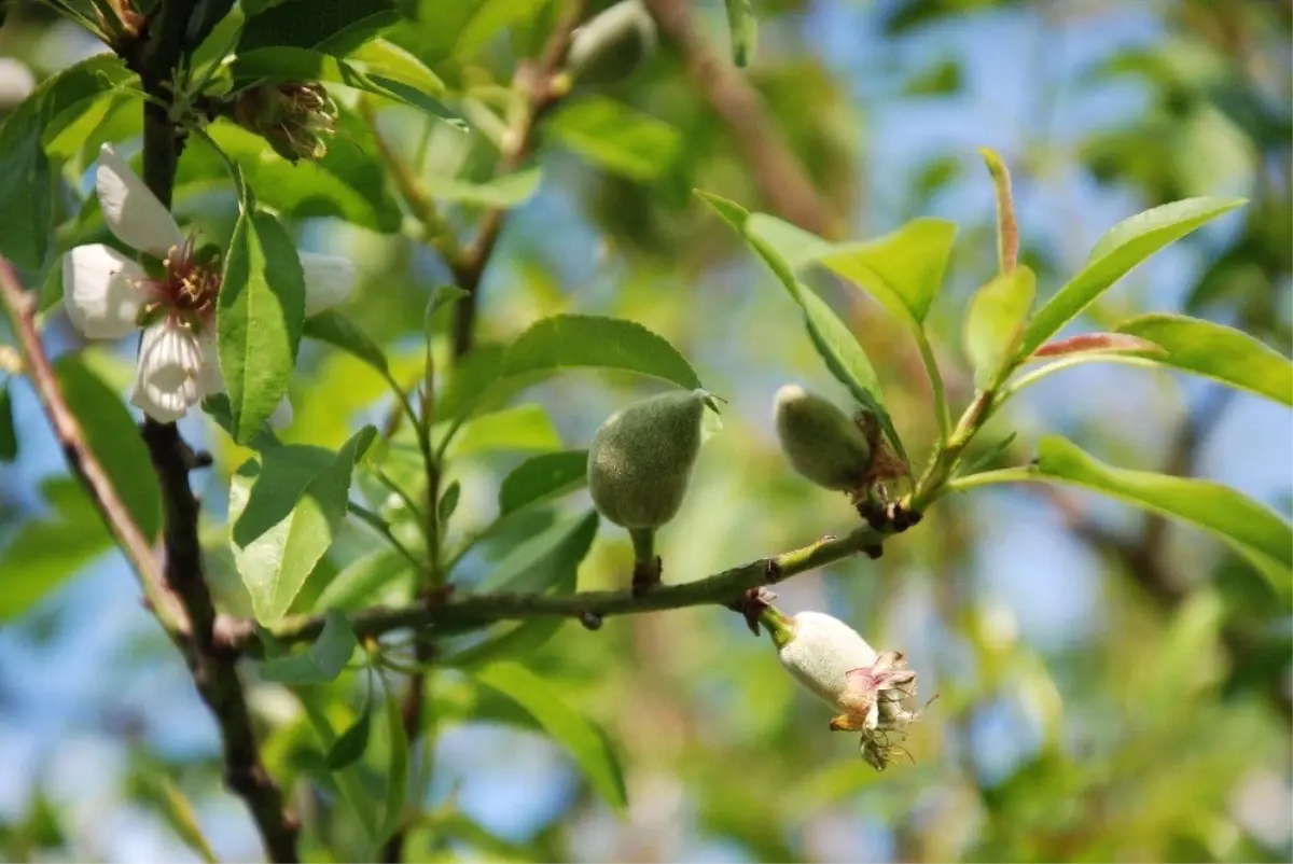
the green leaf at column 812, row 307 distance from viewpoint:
28 centimeters
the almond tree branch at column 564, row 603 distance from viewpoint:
29 centimeters
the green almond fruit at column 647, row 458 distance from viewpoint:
28 centimeters
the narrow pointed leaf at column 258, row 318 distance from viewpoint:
27 centimeters
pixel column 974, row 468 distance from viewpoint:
28 centimeters
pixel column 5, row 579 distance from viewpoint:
38 centimeters
